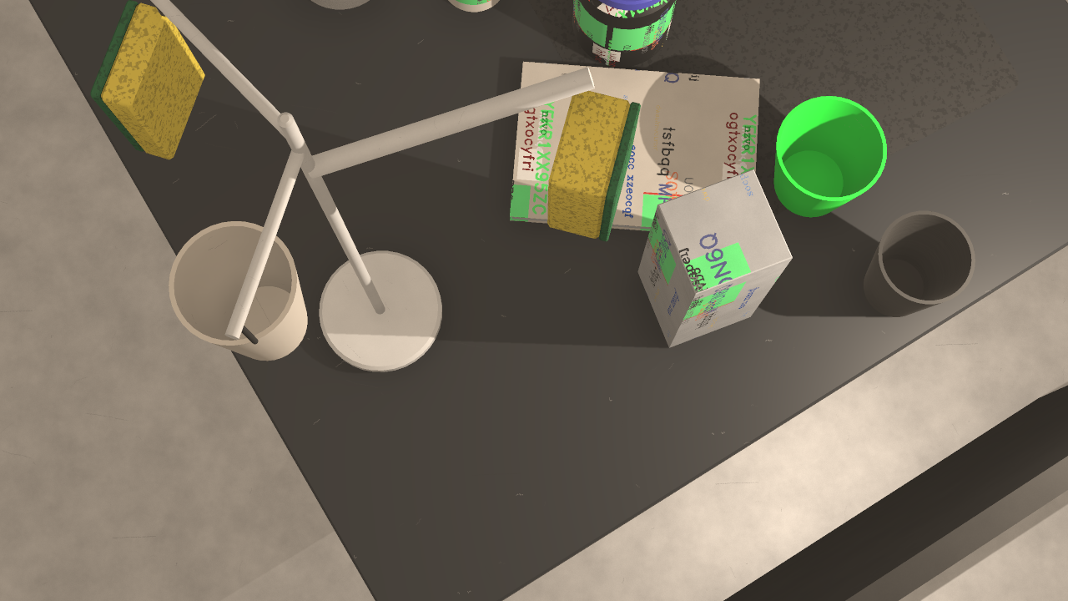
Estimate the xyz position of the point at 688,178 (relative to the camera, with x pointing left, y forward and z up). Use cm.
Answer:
(-13.5, 120.5, 10.6)

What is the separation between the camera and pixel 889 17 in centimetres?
125.2

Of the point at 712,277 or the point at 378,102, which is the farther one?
the point at 378,102

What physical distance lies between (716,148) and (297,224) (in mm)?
372

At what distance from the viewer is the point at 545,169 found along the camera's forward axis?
1.207 meters

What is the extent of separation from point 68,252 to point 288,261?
115.2 cm

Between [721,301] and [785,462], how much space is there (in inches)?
30.80

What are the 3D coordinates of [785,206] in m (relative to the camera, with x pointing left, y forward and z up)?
(-0.220, 1.210, 0.082)

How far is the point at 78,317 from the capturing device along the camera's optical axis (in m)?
1.834

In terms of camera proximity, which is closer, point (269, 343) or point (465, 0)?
point (269, 343)

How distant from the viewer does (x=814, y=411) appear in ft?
5.923

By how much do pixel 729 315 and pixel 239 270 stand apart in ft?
1.444

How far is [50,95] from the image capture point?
1905 millimetres

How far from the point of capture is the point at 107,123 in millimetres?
1230

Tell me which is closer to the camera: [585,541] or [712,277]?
[712,277]

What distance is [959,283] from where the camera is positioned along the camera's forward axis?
3.632 feet

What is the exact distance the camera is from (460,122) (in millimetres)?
789
